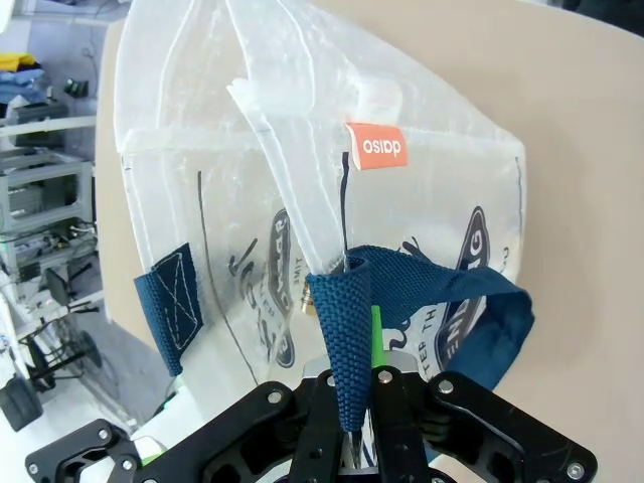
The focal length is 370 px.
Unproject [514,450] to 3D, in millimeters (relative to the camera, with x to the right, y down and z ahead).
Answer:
(49, 49, 72)

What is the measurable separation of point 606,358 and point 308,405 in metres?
0.355

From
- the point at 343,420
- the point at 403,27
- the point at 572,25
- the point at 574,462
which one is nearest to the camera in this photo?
the point at 574,462

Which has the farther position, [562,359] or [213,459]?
[562,359]

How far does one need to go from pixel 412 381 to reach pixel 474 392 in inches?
0.78

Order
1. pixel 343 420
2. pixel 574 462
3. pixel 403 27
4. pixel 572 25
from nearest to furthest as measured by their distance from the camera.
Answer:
1. pixel 574 462
2. pixel 343 420
3. pixel 572 25
4. pixel 403 27

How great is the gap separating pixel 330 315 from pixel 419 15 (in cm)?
37.2

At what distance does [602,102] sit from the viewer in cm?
24.7

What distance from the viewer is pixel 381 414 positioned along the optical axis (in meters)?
0.088

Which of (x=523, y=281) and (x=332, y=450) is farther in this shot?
(x=523, y=281)

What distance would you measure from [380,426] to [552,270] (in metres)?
0.306

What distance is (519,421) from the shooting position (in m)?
0.080

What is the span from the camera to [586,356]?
0.292 m

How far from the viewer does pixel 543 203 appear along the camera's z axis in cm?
29.8

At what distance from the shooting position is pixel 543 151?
291mm

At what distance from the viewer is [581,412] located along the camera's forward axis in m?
0.298

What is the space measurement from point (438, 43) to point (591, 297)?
0.298m

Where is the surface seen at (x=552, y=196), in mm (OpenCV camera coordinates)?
(222, -52, 293)

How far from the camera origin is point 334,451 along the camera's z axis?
0.076 meters

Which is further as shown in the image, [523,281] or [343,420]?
[523,281]

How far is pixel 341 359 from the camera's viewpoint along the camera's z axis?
9.8 centimetres

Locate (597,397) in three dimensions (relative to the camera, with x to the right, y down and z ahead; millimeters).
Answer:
(299, 155, 287)
